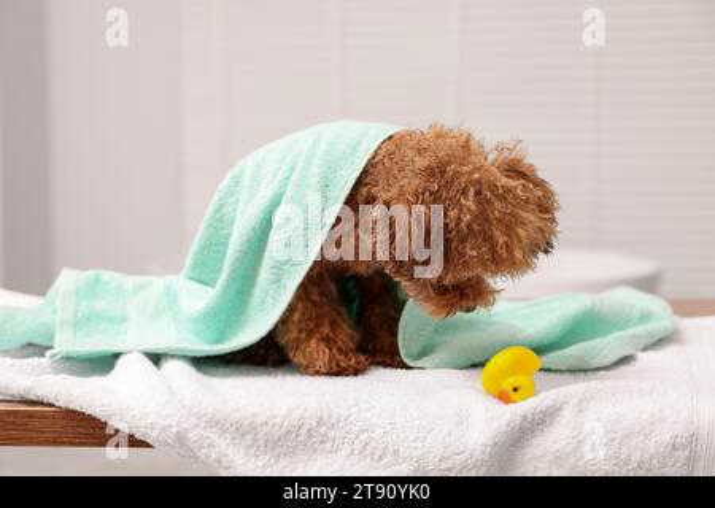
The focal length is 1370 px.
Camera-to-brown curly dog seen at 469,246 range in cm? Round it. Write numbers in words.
One hundred twenty-nine centimetres.
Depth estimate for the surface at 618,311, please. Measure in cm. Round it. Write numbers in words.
One hundred fifty-six centimetres.
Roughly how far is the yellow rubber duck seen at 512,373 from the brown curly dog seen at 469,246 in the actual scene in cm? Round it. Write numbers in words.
Fifteen centimetres.
